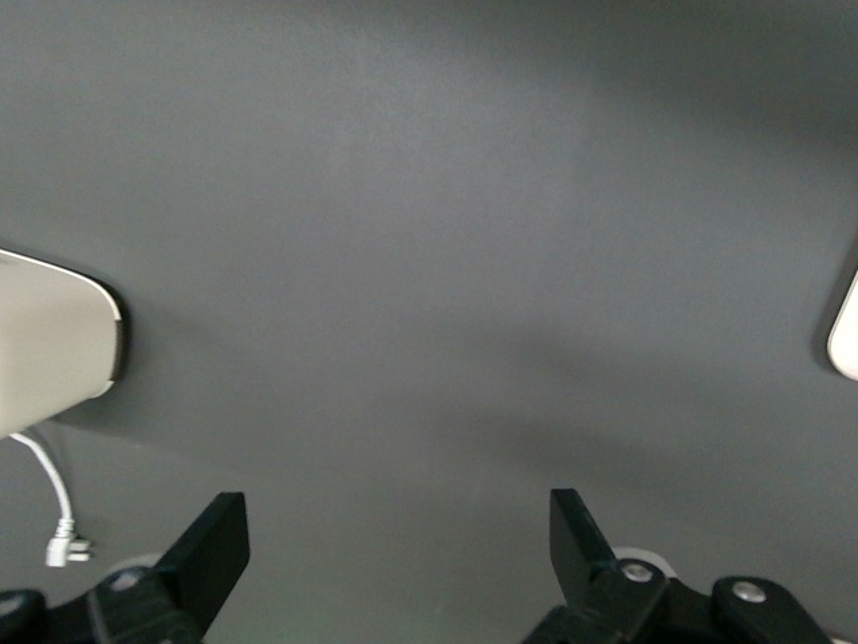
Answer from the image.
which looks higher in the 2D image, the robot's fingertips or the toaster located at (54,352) the toaster located at (54,352)
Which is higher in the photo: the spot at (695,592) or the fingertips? the fingertips
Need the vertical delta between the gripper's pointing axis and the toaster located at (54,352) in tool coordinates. 0.015 m up
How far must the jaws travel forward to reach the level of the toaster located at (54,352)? 0.293 m
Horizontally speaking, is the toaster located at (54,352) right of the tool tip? no
